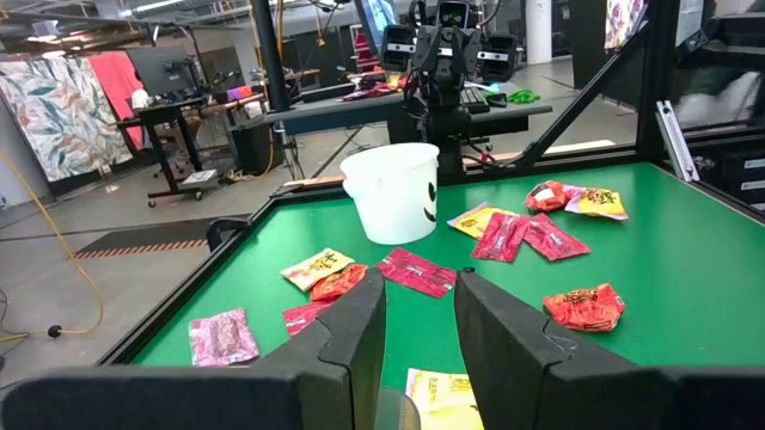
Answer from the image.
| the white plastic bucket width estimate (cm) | 12.3 |
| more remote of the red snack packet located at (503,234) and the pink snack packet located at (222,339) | red snack packet |
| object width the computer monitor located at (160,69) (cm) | 42.7 |
